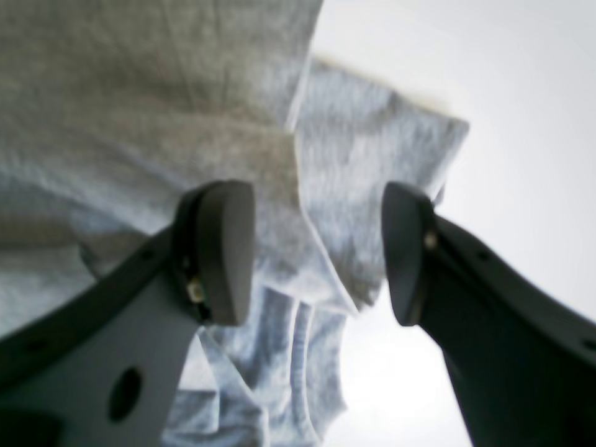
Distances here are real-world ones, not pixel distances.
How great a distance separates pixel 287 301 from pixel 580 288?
198 millimetres

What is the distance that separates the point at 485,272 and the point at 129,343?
7.2cm

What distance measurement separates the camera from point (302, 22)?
166mm

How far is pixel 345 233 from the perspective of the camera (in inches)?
7.36

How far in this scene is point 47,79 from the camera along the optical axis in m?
0.15

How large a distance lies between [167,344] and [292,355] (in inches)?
5.14

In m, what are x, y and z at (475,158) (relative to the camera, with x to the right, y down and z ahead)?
(0.105, -0.039, 0.195)

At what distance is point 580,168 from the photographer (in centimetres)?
20.6

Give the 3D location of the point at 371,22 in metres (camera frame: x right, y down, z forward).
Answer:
(0.039, -0.106, 0.176)

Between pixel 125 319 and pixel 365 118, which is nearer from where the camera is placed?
pixel 125 319

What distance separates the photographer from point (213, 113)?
0.16m

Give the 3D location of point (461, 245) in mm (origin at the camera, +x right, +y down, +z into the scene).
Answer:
(38, 5, 78)

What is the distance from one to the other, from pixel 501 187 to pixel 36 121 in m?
0.24

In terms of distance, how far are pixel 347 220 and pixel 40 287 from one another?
0.14m

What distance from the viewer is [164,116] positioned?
0.16m

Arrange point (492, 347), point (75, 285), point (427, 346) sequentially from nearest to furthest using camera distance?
point (492, 347) → point (75, 285) → point (427, 346)

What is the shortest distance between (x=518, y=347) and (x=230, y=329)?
15.6 centimetres

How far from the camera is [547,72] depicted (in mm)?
195

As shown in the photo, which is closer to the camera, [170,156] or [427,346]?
[170,156]

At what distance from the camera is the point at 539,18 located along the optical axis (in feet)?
0.62

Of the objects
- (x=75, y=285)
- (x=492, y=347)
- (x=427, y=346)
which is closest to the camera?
(x=492, y=347)

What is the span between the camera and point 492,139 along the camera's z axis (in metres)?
0.20

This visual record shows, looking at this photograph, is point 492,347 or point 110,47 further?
point 110,47
